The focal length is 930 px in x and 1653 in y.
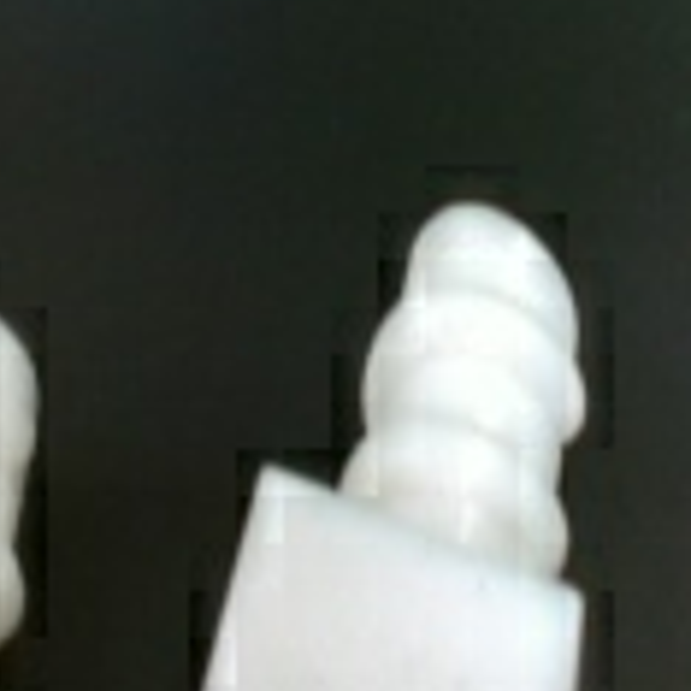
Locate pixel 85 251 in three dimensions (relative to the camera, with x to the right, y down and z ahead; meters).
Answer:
(-0.037, -0.008, 0.138)

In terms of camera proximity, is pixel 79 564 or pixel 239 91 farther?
pixel 239 91

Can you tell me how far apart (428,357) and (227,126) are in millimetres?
59

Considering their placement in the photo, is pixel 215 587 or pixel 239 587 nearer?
pixel 239 587

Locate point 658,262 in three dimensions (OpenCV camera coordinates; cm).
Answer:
(4.2, -0.6, 12.3)

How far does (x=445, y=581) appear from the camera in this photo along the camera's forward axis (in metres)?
0.08

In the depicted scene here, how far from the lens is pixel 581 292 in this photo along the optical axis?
123 millimetres

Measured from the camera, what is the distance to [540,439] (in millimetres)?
90

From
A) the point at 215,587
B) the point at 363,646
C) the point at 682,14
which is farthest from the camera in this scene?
the point at 682,14

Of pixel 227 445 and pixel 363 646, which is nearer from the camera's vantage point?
pixel 363 646

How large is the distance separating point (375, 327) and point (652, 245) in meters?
0.04

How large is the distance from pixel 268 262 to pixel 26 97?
4.5cm

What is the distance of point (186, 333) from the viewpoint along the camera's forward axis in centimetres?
13.1

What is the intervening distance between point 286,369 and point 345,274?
1.1 centimetres

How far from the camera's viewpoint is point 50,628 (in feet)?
0.39

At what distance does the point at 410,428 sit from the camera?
3.53 inches

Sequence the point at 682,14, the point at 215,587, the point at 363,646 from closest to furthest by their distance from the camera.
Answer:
the point at 363,646 → the point at 215,587 → the point at 682,14

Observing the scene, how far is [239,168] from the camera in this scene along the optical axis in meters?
0.14

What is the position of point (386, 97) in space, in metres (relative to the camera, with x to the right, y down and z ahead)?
(0.006, -0.021, 0.140)

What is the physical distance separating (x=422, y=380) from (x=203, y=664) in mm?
38

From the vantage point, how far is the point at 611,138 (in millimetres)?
131

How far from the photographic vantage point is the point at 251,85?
0.14 m

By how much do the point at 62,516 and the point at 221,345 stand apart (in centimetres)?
2.3
